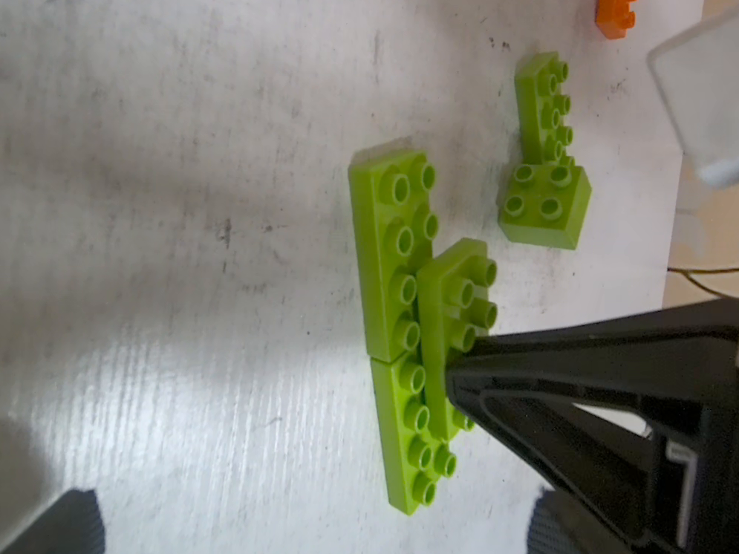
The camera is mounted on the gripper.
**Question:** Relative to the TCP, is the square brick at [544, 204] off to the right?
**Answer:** Yes

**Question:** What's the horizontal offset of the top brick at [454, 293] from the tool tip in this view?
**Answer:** Right by 4.6 cm

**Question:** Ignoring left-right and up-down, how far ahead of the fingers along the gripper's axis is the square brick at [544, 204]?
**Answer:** 14.3 cm

